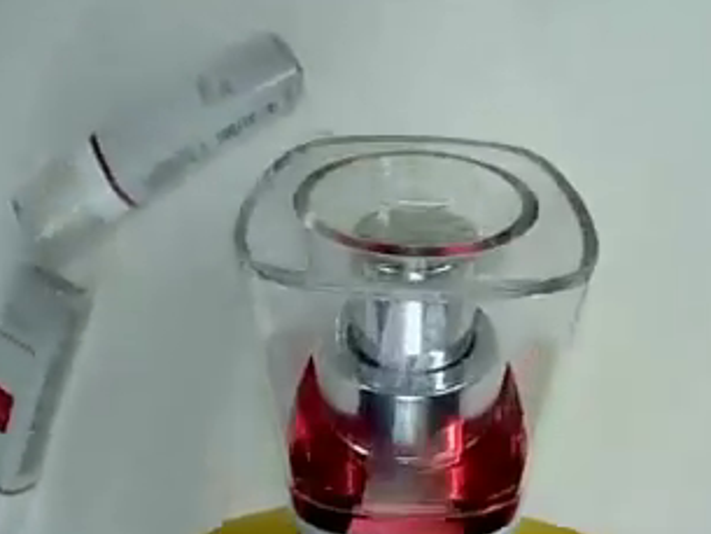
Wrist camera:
What's the distance to the spot at pixel 486,80 from the camera position? No need to be exact.
22 cm

How much distance separates the camera from the spot at pixel 621,50? No need to be exact.
23 cm

How far from the camera would you say the spot at pixel 75,173 is? No need to be exact.
16 cm

camera to the spot at pixel 192,208 distance pls
No need to be exact.
19 cm

camera to the spot at pixel 250,255 distance pls
No need to be exact.
18 cm

Can you tell how far the spot at pixel 96,8 is from the camera? No need to be exact.
20 cm

Depth to the spot at pixel 558,201, please. No need to be exact.
21 cm

